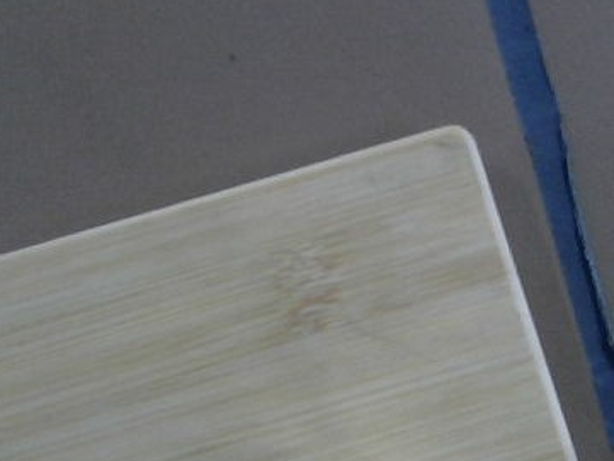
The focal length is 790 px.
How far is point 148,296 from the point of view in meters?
0.165

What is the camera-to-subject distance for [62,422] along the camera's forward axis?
0.161 metres

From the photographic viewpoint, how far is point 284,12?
191 millimetres

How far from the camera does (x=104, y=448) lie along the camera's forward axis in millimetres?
160

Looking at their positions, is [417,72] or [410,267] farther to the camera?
[417,72]

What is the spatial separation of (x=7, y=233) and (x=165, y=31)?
5.9cm

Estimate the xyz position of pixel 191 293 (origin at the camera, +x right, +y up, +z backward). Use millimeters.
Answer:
(-24, -13, -165)

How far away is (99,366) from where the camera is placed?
6.41 inches

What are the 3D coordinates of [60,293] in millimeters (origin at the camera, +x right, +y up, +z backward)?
(-51, -13, -166)

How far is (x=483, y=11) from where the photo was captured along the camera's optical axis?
0.190 meters

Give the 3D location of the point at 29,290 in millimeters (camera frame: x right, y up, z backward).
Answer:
(-57, -12, -166)

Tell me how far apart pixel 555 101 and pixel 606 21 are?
24 millimetres

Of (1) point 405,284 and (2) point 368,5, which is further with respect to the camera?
(2) point 368,5

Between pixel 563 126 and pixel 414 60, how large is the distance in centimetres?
3.8

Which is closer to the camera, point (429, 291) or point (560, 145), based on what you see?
point (429, 291)

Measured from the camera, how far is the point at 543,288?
17.7cm

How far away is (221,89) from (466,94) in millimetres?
57

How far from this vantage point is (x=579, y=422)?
0.562 feet

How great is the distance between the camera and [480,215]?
0.165 m

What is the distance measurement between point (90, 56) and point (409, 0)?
0.076m
